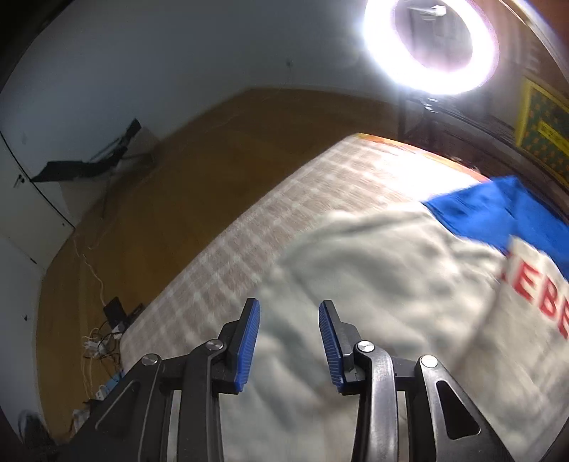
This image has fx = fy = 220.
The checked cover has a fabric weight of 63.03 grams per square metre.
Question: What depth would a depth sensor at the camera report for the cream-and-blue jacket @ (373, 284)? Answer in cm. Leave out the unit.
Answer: 20.1

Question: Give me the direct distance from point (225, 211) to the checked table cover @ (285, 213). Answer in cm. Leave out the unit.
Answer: 54.1

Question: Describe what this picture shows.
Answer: A black two-fingered gripper reaches over a pale garment with a blue part and red letters, lying on a checked cover in a room with a brown floor and a lit lamp.

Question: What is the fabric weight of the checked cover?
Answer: The checked cover's fabric weight is 63.03 grams per square metre.

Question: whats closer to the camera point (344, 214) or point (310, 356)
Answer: point (310, 356)

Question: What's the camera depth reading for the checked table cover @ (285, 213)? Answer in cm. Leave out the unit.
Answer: 33.0

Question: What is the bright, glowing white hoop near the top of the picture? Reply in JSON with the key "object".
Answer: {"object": "ring light"}

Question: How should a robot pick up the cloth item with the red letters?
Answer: Pinch a raised fold of the fabric between the fingers and lift it slowly so it doesn't snag.

